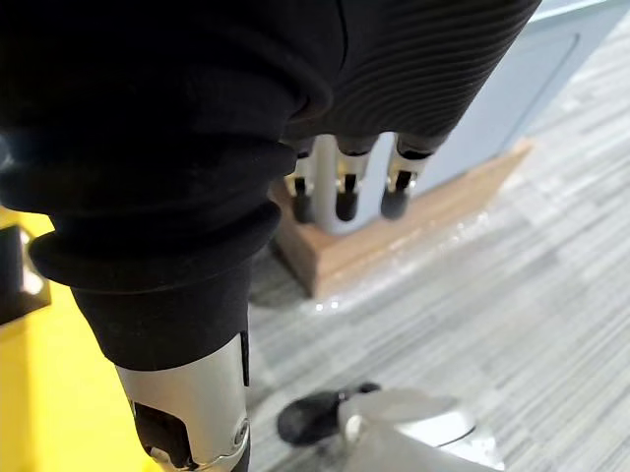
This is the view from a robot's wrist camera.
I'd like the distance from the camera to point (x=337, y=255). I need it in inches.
Roughly 19.0 in
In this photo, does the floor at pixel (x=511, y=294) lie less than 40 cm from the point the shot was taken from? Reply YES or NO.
NO
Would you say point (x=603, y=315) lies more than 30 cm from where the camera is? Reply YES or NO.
YES
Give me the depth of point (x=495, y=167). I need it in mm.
Roughly 560 mm
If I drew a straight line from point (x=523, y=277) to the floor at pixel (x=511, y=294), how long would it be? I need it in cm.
Roughly 5.4 cm
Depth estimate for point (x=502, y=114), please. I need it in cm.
Roughly 41.8 cm
